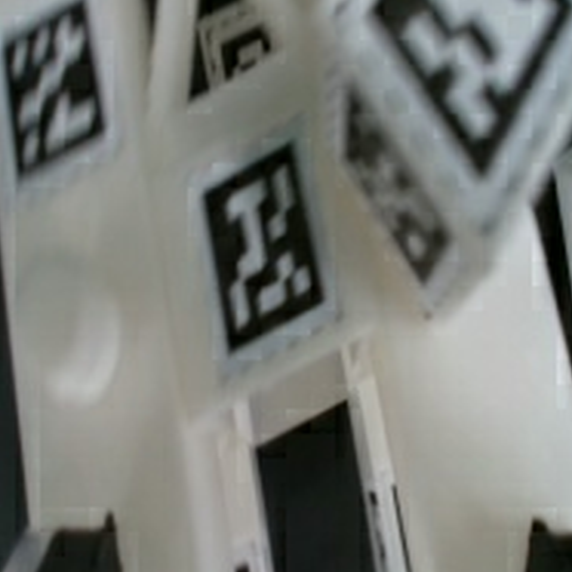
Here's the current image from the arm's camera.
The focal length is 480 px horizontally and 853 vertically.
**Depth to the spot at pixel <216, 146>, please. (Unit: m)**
The depth is 0.102 metres.

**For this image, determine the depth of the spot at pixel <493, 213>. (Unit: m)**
Around 0.061 metres.

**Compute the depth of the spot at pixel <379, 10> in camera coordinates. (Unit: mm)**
Estimated at 66 millimetres.

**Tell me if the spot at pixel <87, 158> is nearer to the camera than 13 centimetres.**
Yes

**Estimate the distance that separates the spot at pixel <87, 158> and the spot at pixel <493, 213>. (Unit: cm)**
It comes to 7.9 centimetres.

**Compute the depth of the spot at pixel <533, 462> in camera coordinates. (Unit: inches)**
Around 4.0 inches.

